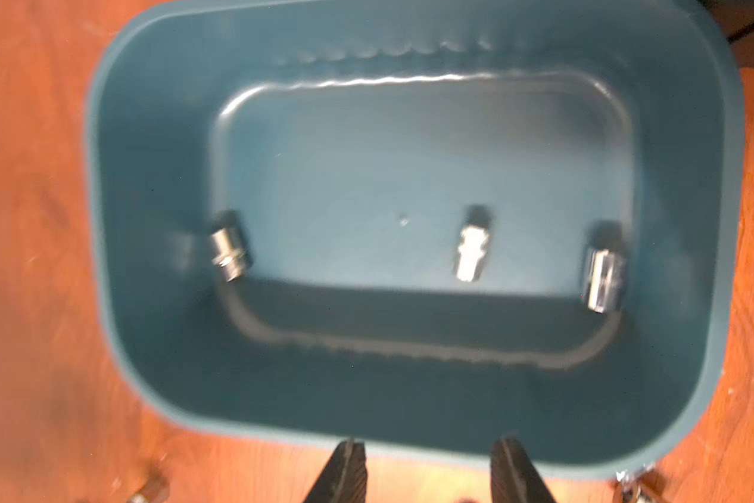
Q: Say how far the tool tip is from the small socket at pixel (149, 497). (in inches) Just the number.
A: 10.3
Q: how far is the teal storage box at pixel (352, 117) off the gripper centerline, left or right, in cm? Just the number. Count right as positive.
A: -4.6
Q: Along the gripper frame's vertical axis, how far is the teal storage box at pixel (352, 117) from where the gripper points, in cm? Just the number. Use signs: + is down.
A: -4.7
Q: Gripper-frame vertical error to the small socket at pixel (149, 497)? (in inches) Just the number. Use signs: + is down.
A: 6.4
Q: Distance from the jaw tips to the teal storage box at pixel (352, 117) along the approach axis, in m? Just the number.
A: 0.151
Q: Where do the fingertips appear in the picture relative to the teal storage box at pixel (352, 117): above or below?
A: below
